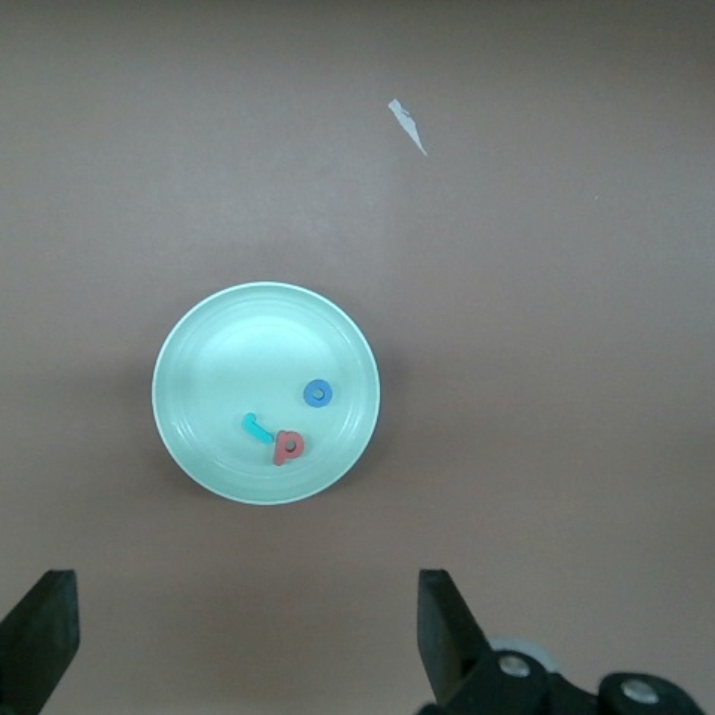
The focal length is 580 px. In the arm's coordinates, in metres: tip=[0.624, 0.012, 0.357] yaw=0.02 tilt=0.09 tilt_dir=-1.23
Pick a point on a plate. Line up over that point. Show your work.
Plate: at (267, 386)
Where the gripper would land: (263, 362)
Gap right in the picture ≈ 0.004 m
Gap up in the picture ≈ -0.022 m
Picture right, in the arm's axes = (cos(yaw), sin(yaw)) = (cos(0.02), sin(0.02)) = (1.000, 0.020)
Picture up, in the arm's axes = (-sin(yaw), cos(yaw)) = (-0.020, 1.000)
Move = gap right × picture right + gap up × picture up = 0.004 × (1.000, 0.020) + (-0.022) × (-0.020, 1.000) = (0.004, -0.022) m
New position = tip + move = (0.624, 0.012) + (0.004, -0.022) = (0.628, -0.010) m
Length of the move = √(0.004² + (-0.022)²) = 0.022 m
Lined up already (within 0.02 m)? 0.022 ≥ 0.02, so no
